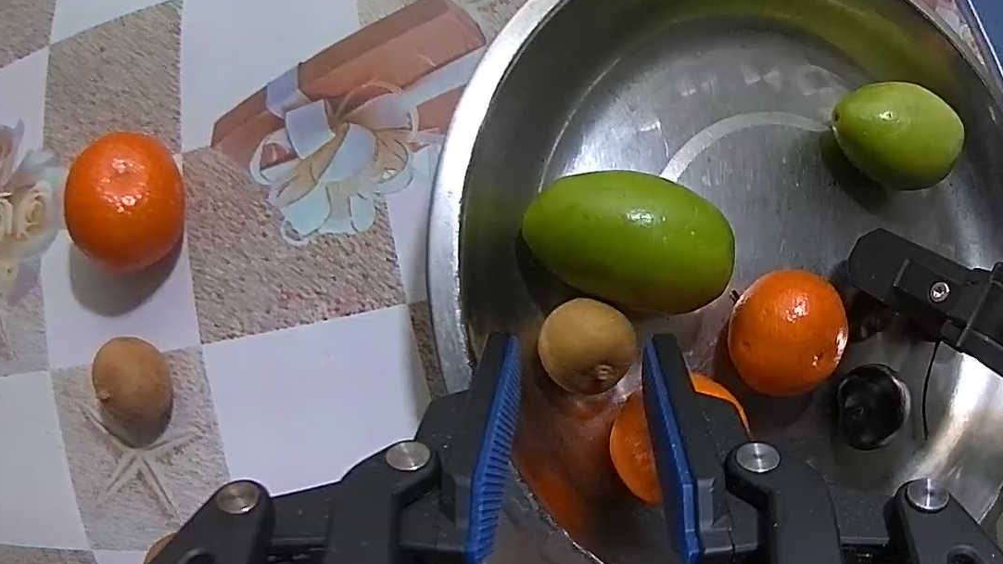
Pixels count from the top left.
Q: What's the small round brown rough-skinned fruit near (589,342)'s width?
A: My estimate is 2.4 centimetres.
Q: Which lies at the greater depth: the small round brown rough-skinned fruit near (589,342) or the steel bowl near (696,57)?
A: My answer is the steel bowl.
